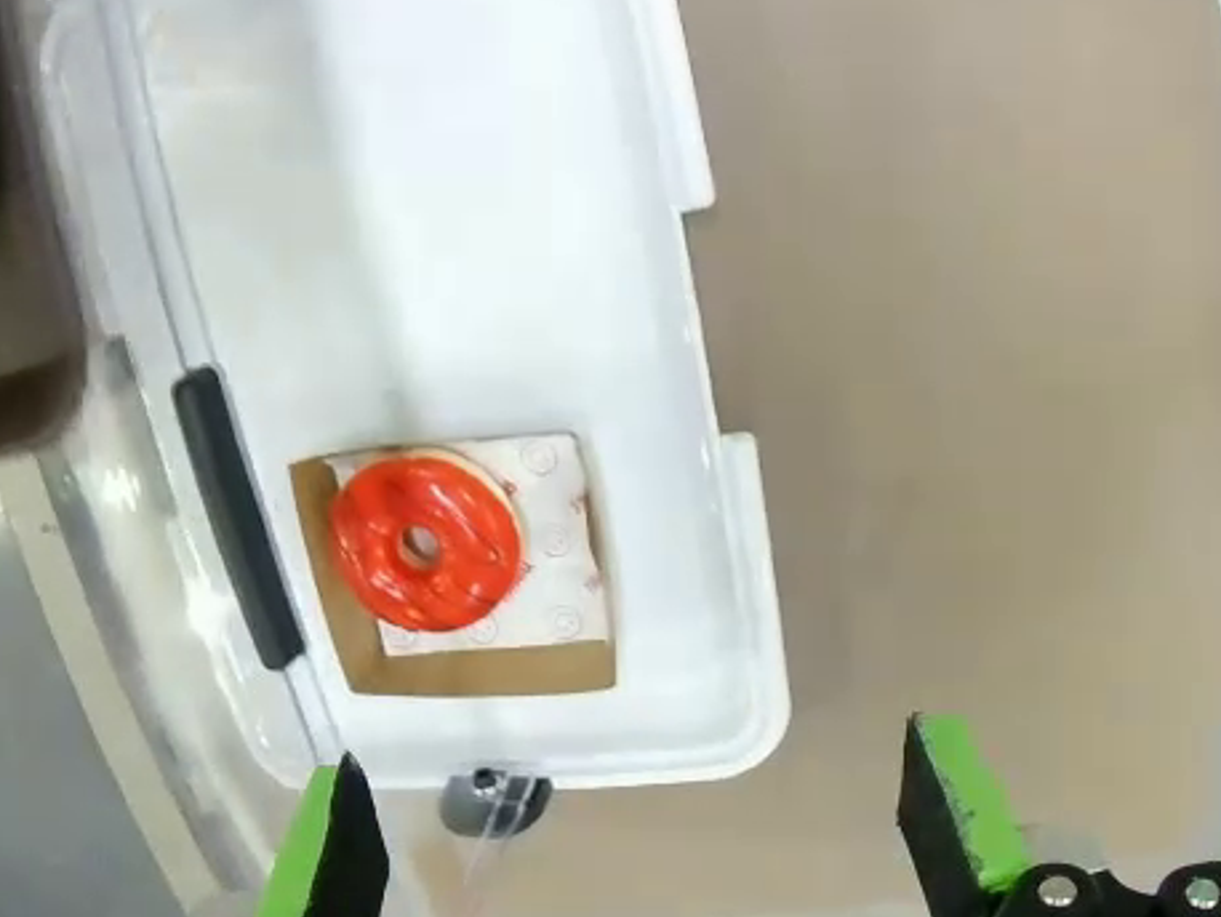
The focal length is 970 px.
**Which way should the gripper drift, left or right, to steer clear of the red-glazed donut?**
right

**If I push the red-glazed donut from its left side, will it move away from the centre or toward the centre of the photo?**
toward the centre

